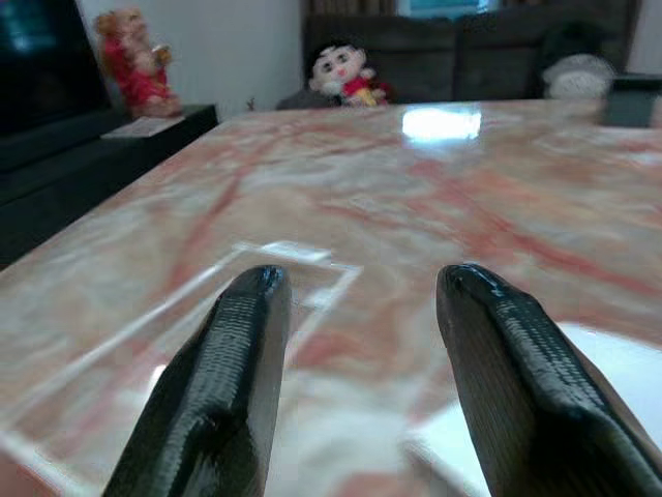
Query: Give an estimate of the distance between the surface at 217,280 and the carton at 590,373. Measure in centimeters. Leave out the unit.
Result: 28.6
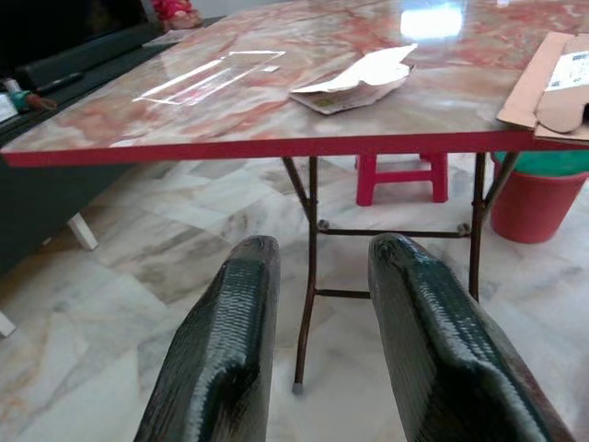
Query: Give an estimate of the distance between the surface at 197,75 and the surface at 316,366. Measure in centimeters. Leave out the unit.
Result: 72.2
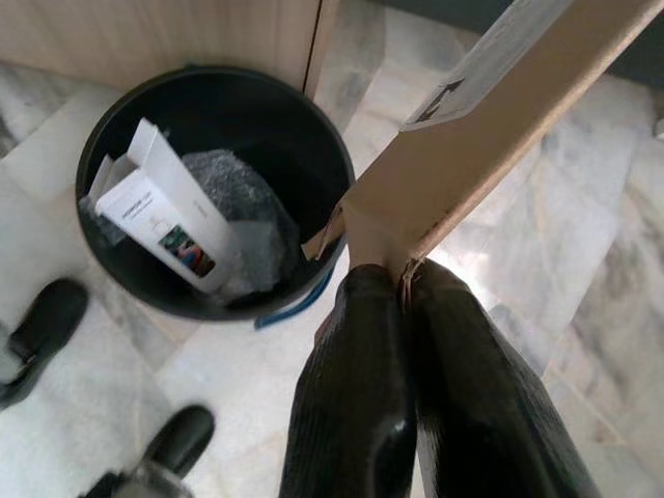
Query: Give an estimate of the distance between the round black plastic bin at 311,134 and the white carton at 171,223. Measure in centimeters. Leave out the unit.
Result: 20.7
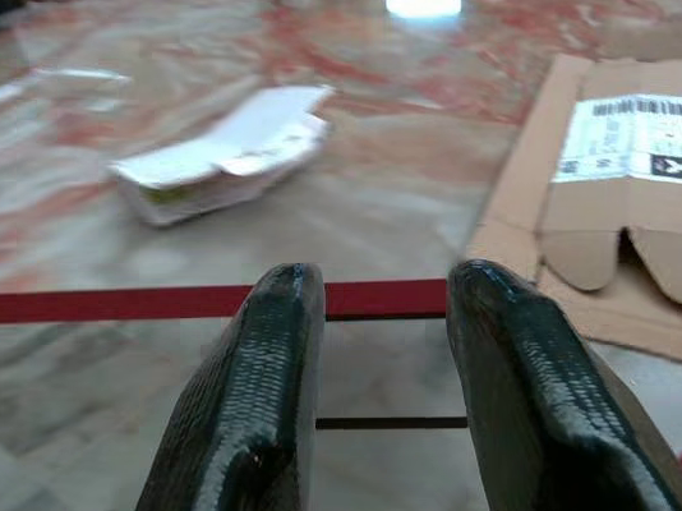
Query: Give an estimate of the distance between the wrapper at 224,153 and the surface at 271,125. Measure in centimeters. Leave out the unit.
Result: 3.4
